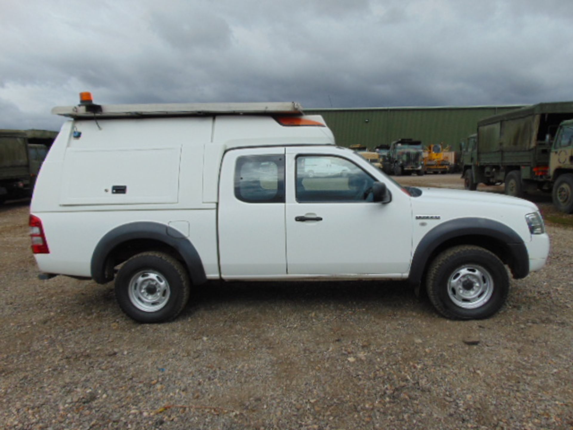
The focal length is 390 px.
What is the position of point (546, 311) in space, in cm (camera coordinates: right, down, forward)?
(268, 99, 398)

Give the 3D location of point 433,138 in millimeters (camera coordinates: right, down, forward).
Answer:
(13526, -7072, 35656)

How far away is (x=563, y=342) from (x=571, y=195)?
8.06 m

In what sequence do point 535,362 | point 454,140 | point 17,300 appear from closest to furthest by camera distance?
point 535,362, point 17,300, point 454,140

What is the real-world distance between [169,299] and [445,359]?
2.60 metres

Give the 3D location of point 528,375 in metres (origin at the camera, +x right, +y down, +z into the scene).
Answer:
(1.81, 1.20, 2.89)

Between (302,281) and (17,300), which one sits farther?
(17,300)

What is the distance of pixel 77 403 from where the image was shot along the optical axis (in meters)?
2.72

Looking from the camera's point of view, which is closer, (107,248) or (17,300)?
(107,248)

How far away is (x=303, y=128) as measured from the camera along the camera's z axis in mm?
4016

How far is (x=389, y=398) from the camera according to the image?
270 cm

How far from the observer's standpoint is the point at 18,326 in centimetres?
399

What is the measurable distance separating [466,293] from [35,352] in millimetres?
4047

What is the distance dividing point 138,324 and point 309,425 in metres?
2.25

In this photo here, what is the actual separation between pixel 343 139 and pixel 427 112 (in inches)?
308

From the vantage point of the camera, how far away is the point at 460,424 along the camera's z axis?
7.95 ft

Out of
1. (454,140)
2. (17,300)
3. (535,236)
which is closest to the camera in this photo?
(535,236)

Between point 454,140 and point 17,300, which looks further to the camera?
point 454,140

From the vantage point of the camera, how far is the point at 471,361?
3.11m

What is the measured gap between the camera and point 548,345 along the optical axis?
130 inches

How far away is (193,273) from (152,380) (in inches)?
43.9

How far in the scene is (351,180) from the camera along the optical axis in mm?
3838

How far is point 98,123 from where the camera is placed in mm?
3994
